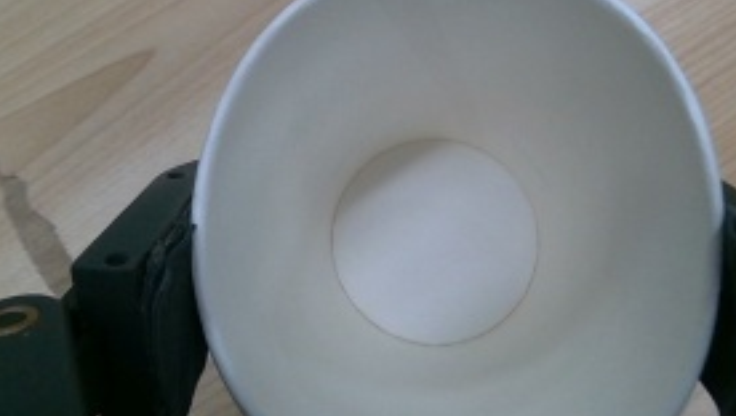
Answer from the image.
**Between the surface at (161, 369) and the white paper cup at (454, 228), which is at greater depth?**
The white paper cup at (454, 228)

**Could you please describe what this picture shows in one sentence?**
The picture looks down into an empty white paper cup between two black gripper fingers, above a light wood-grain surface.

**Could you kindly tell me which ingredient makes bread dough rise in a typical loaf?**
Yeast

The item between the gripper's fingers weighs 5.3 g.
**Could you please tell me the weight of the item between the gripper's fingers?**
5.3 g

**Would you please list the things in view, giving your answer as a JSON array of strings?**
["white paper cup", "black gripper fingers", "light wood-grain surface"]

